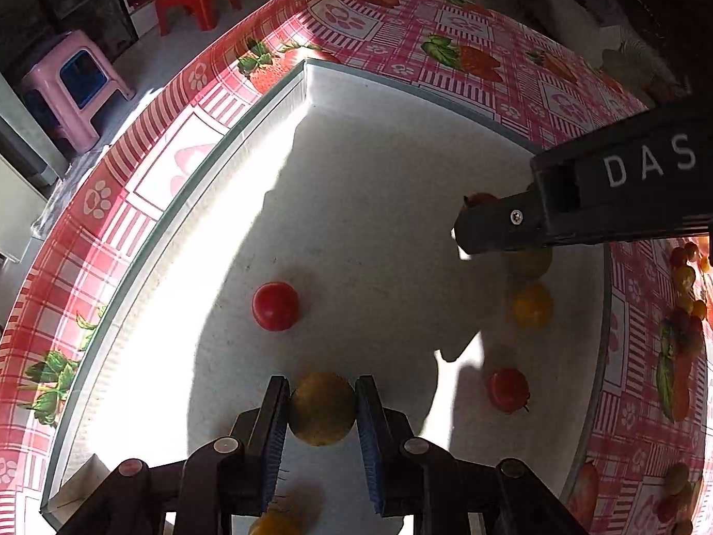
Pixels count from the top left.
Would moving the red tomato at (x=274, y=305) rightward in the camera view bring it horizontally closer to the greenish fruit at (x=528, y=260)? yes
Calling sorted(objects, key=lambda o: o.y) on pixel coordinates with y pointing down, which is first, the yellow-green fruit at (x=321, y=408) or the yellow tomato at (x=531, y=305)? the yellow tomato
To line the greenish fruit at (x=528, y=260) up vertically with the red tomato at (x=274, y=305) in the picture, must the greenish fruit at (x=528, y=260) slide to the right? no
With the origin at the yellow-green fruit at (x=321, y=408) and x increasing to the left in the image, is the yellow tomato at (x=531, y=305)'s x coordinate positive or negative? negative
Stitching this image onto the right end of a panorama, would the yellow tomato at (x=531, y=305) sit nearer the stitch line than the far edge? no
